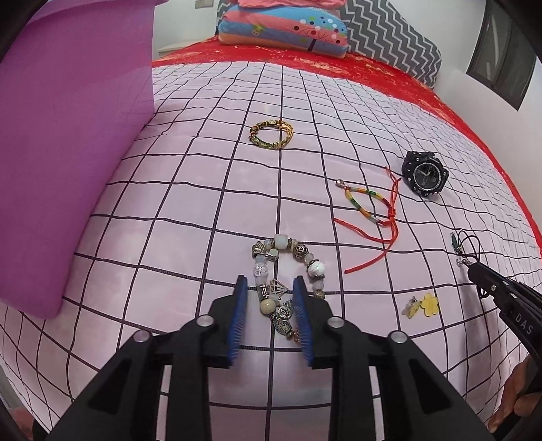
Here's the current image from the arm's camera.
**Question:** At what distance from the camera does the spot at pixel (150, 145) appear, in cm? Roughly is fine. Tell me briefly.
**Answer:** Measured from the camera, the spot at pixel (150, 145) is 20 cm away.

**Question:** At what distance from the camera does the spot at pixel (161, 350) appear, in cm? Roughly is fine. Tell me briefly.
**Answer:** Measured from the camera, the spot at pixel (161, 350) is 6 cm away.

**Question:** At what distance from the camera does the spot at pixel (177, 229) appear, in cm? Roughly is fine. Tell me briefly.
**Answer:** Measured from the camera, the spot at pixel (177, 229) is 14 cm away.

**Question:** At what distance from the camera does the spot at pixel (284, 266) appear, in cm? Roughly is fine. Tell me briefly.
**Answer:** Measured from the camera, the spot at pixel (284, 266) is 14 cm away.

**Question:** At what distance from the camera does the spot at pixel (209, 198) appear, in cm? Roughly is fine. Tell me briefly.
**Answer:** Measured from the camera, the spot at pixel (209, 198) is 16 cm away.

**Question:** At what distance from the camera does the spot at pixel (105, 302) appear, in cm? Roughly is fine. Tell me briefly.
**Answer:** Measured from the camera, the spot at pixel (105, 302) is 10 cm away.

**Question:** depth of the spot at pixel (277, 179)
Report lengths in cm. Roughly is fine. Tell me briefly.
**Answer:** The spot at pixel (277, 179) sits 19 cm from the camera.

**Question:** I'm wondering how far the spot at pixel (177, 229) is from the spot at pixel (105, 302). Report lengths in cm. Roughly is fine. Tell me briefly.
**Answer:** Between the spot at pixel (105, 302) and the spot at pixel (177, 229), the distance is 8 cm.

